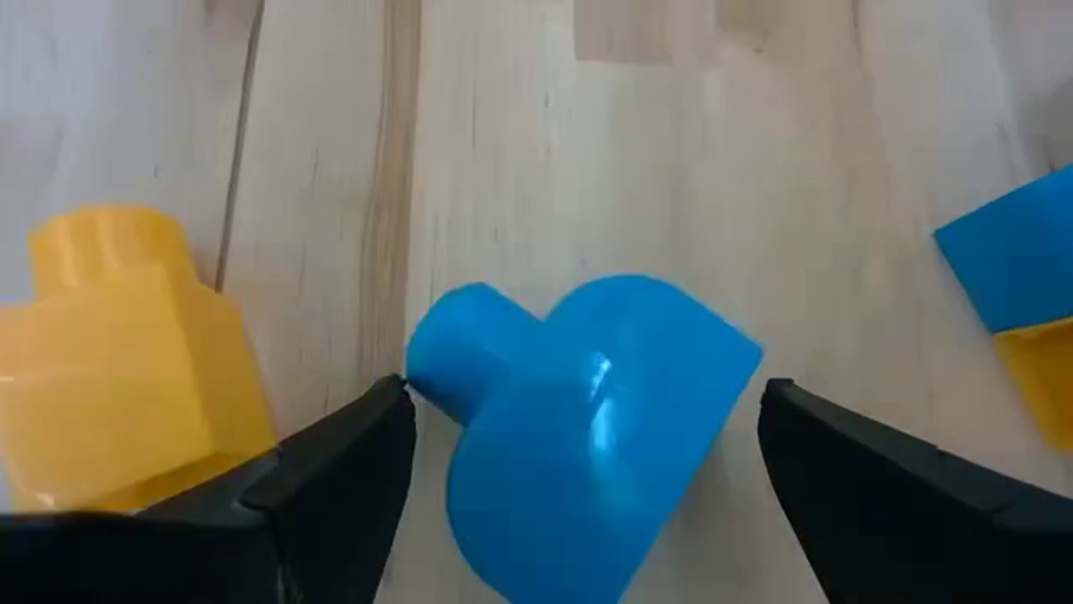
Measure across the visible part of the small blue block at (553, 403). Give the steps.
Physical size ≈ 5.6 cm
Edges: (463, 558), (629, 276)
Apparent size = √((629 - 463)² + (558 - 276)²) = 327 px
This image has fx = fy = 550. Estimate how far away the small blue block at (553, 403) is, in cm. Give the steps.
Depth = focal length · physical size / apparent size = 550 · 5.6 / 327 = 9.4 cm
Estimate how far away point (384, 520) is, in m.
0.088
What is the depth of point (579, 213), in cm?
14.1
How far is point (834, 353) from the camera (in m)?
0.138
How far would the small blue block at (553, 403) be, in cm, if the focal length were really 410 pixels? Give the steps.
Depth = focal length · physical size / apparent size = 410 · 5.6 / 327 = 7.0 cm
